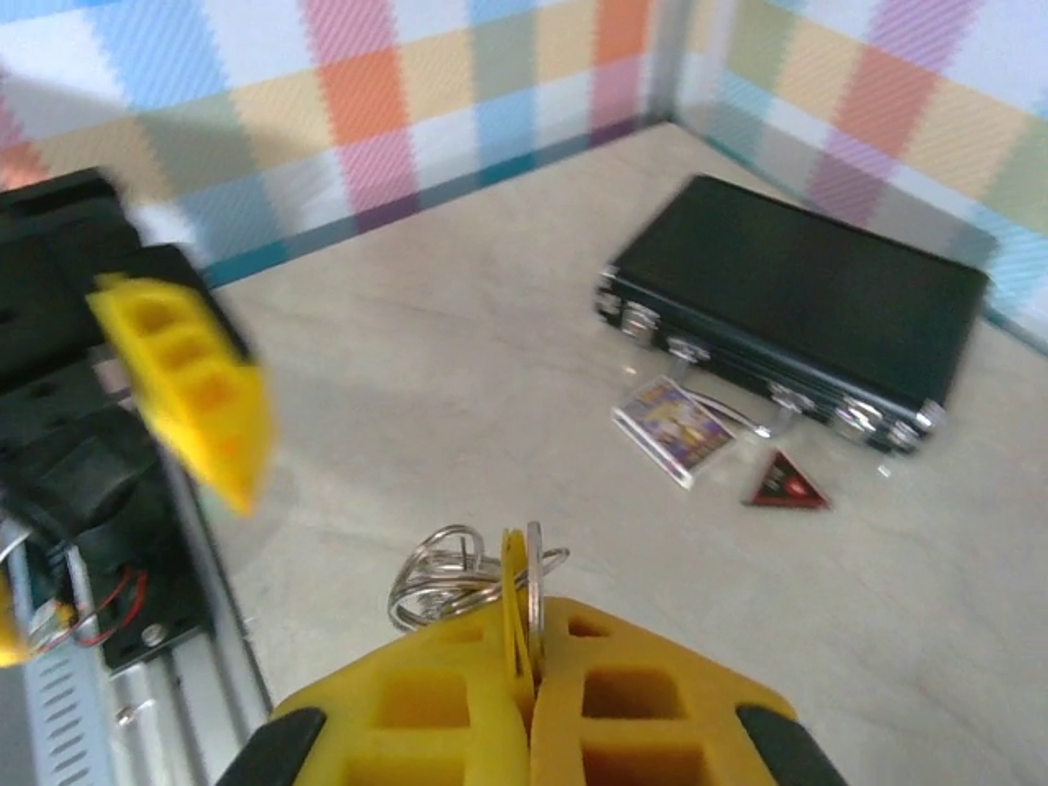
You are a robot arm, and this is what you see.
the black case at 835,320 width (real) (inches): 11
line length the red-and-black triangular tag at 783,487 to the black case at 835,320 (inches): 6
